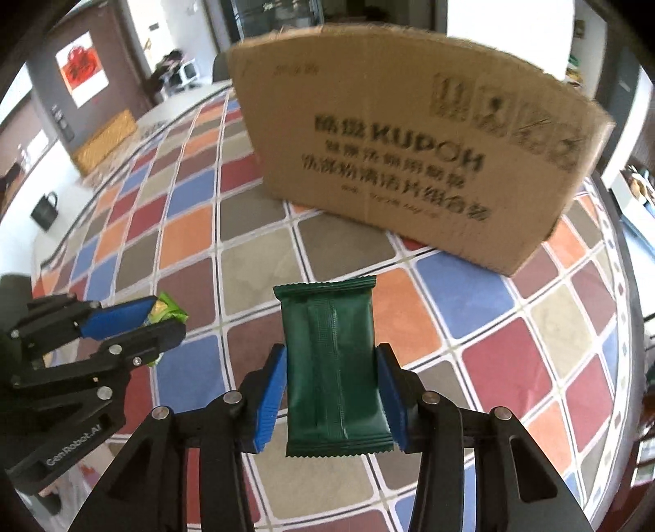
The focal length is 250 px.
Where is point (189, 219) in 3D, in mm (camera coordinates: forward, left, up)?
(237, 153, 67)

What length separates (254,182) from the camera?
25.2 cm

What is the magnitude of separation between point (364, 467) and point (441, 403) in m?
0.090

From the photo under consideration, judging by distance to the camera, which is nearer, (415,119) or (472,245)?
(415,119)

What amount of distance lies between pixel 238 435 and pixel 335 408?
51mm

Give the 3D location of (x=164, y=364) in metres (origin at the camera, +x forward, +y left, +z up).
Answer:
(0.163, 0.133, -0.066)

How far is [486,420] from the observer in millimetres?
62

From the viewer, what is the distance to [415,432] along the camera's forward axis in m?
0.061

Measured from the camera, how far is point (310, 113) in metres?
0.127

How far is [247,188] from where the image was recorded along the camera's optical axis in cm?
24.7

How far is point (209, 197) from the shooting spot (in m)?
0.251

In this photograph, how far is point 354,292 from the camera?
0.375 feet

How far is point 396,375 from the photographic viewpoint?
0.282 ft

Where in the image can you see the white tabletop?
(59, 232)

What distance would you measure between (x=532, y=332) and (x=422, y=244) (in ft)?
0.377

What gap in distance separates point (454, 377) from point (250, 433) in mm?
130

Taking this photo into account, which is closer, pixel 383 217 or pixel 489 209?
pixel 489 209

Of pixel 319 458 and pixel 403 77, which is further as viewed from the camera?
pixel 319 458
